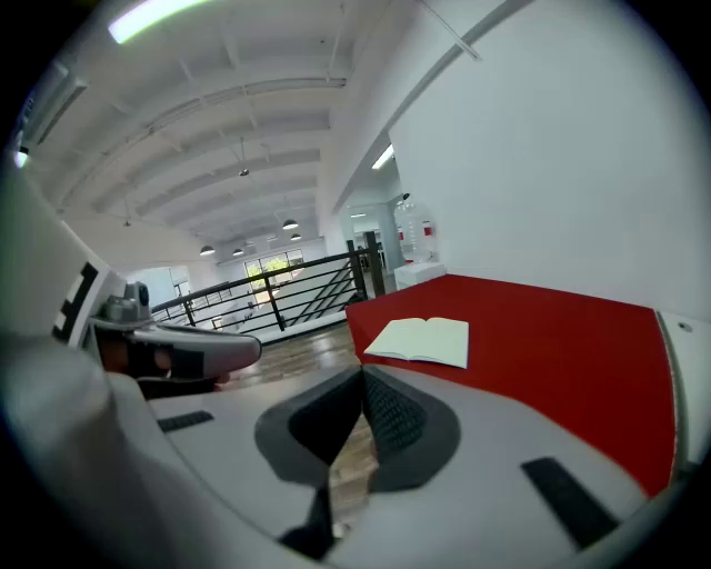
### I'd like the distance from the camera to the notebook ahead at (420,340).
0.48m

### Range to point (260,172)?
4.01m

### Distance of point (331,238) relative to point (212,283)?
5.37m

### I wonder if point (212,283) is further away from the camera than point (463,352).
yes

